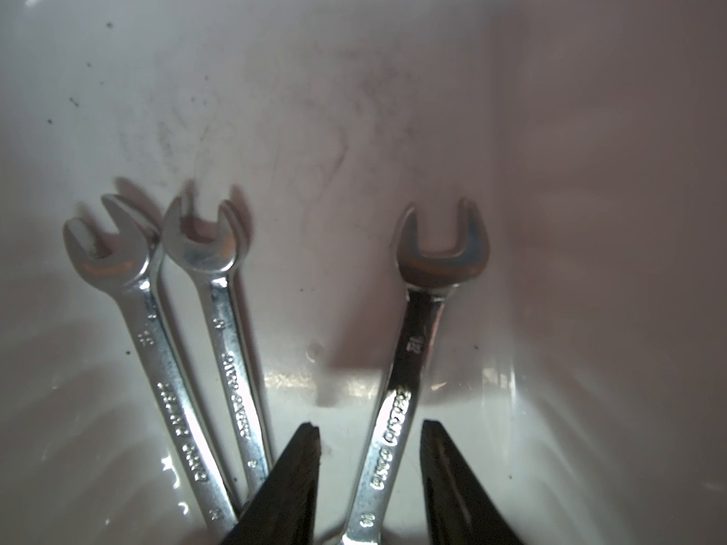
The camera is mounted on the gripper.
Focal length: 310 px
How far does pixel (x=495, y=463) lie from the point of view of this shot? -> 11.4 cm
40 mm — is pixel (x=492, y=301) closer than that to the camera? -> no
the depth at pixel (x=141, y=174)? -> 9.1 cm
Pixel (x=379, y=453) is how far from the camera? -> 11.5 cm
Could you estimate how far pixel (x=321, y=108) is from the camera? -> 8.5 cm
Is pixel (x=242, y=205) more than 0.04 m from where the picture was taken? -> yes
